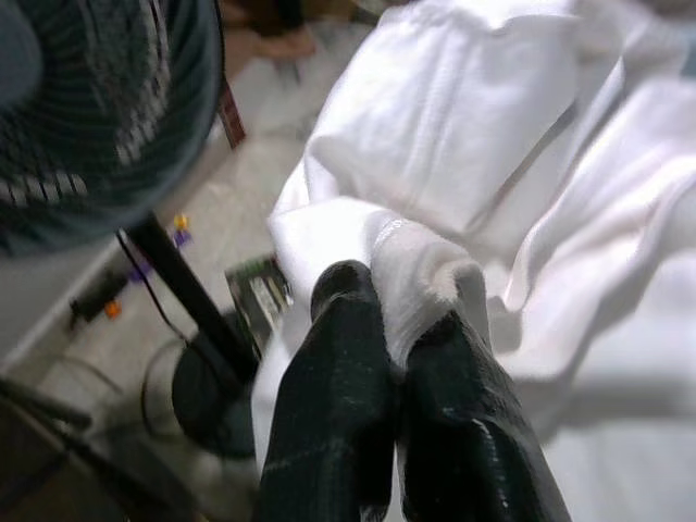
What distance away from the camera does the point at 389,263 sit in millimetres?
76

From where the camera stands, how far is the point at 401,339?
0.064 metres

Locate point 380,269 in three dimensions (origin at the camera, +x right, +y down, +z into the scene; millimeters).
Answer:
(5, 1, 76)

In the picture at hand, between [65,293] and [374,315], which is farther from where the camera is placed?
[65,293]

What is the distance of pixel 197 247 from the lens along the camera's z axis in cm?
103.8

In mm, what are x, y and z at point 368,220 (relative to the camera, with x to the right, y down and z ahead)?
(4, -11, 109)

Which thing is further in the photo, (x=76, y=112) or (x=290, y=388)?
(x=76, y=112)

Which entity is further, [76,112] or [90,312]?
[90,312]

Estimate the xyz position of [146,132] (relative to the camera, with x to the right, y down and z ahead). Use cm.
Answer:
(-15.3, -9.7, 31.9)

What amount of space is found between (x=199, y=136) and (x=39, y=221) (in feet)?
0.419

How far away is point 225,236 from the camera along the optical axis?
105.1cm

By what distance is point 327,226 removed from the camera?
0.116m

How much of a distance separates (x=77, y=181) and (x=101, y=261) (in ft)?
2.415

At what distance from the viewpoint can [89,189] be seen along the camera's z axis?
318mm

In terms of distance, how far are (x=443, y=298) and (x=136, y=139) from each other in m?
0.323

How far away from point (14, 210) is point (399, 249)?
334mm

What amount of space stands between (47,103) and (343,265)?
0.992 feet

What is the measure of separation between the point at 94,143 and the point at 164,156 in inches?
1.89

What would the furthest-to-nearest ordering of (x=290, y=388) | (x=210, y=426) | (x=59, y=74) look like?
(x=210, y=426) → (x=59, y=74) → (x=290, y=388)

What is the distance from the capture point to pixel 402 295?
6.8cm

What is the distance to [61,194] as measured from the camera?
311 mm

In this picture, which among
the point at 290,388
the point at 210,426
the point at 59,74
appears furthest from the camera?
the point at 210,426

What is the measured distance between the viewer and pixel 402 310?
0.066 metres
